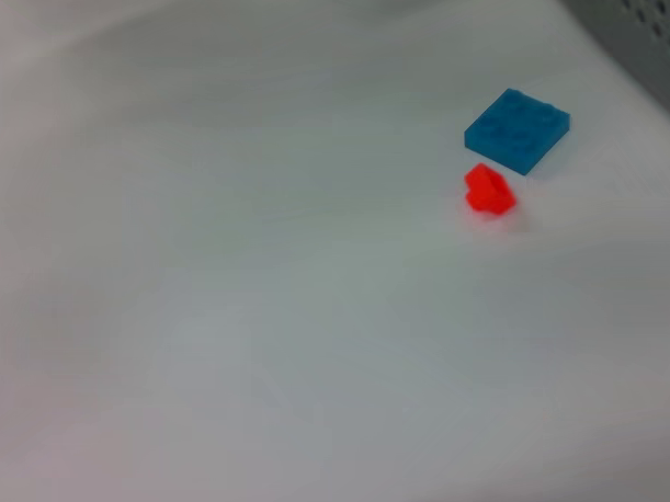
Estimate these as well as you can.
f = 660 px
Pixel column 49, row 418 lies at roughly 10.8 inches from the camera.
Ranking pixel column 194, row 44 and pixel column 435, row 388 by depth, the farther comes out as pixel column 194, row 44.
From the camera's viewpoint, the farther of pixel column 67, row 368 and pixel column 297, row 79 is pixel column 297, row 79.
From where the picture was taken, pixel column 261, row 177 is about 12.9 inches away.
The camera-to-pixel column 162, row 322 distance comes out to 11.4 inches.
